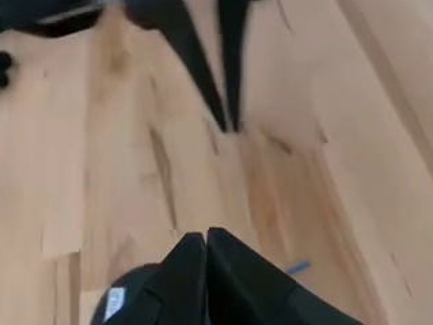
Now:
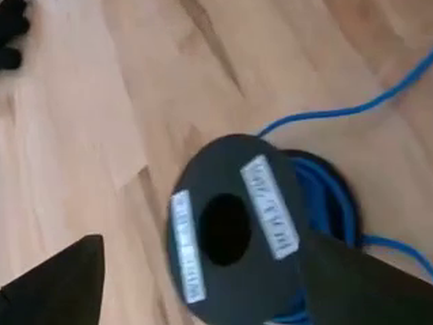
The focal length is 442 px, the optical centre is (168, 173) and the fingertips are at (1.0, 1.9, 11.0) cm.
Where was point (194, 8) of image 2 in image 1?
[162, 158]
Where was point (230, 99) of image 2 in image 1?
[166, 236]
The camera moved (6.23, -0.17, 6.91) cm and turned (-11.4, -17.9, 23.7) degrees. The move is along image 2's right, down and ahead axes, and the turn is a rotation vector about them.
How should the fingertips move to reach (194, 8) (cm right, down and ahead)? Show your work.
Same point in image 1: (162, 158)
Lens distortion: small
Without the rotation = (162, 158) rotated by (11.4, 17.9, -23.7) degrees = (277, 42)
Shift in x = 277 − 194 = 83 px
Pixels from centre = 277 − 168 = 109 px
Depth = (focal length × move right − pixels from centre × move ahead) / shift = (442 × 6.23 − 109 × 6.91) / 83 = (2753.66 − 753.19) / 83 = 2000.47 / 83 = 24.1 cm
Right of the camera = (x − centre x) × depth / focal length = (194 − 168) × 24.1 / 442 = 1.4 cm
Down from the camera = (y − centre y) × depth / focal length = (8 − 173) × 24.1 / 442 = -9.0 cm
Offset = (right, down, depth) − fingertips = (1.4, -9.0, 24.1) − (1.0, 1.9, 11.0) = (0.4, -10.9, 13.1) cm
If I closed now, would that point be between the fingertips? no
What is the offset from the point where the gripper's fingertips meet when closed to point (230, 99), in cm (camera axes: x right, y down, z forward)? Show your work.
Same point in image 1: (166, 236)
Lens distortion: small
Without the rotation = (166, 236) rotated by (11.4, 17.9, -23.7) degrees = (313, 116)
Shift in x = 313 − 230 = 83 px
Pixels from centre = 313 − 168 = 145 px
Depth = (focal length × move right − pixels from centre × move ahead) / shift = (442 × 6.23 − 145 × 6.91) / 83 = (2753.66 − 1001.95) / 83 = 1751.71 / 83 = 21.1 cm
Right of the camera = (x − centre x) × depth / focal length = (230 − 168) × 21.1 / 442 = 3.0 cm
Down from the camera = (y − centre y) × depth / focal length = (99 − 173) × 21.1 / 442 = -3.5 cm
Offset = (right, down, depth) − fingertips = (3.0, -3.5, 21.1) − (1.0, 1.9, 11.0) = (2.0, -5.4, 10.1) cm
If I closed now, would that point be between the fingertips? no
